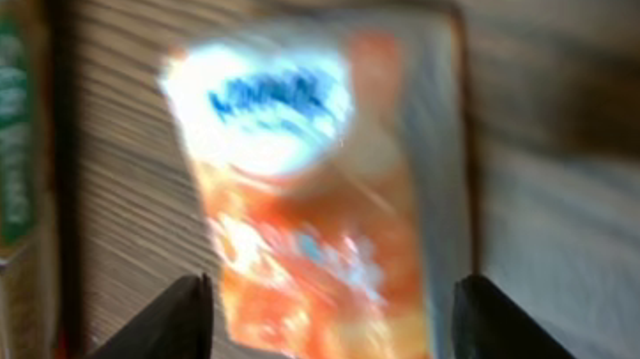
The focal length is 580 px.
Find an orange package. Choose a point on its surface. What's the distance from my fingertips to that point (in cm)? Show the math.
Where the fingertips would meet: pixel (331, 309), depth ~ 9.5 cm
Orange package: pixel (315, 98), depth ~ 9.5 cm
Forward = object depth - fingertip depth = 9.5 - 9.5 = 0.0 cm
Right of the fingertips ~ -0.3 cm
Down from the fingertips ~ -3.5 cm
Straight-line distance = sqrt(forward**2 + right**2 + down**2) = sqrt(0.0**2 + (-0.3)**2 + (-3.5)**2) = 3.5 cm
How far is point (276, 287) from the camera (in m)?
0.105
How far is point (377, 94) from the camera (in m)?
0.095
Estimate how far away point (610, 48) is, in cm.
10.1
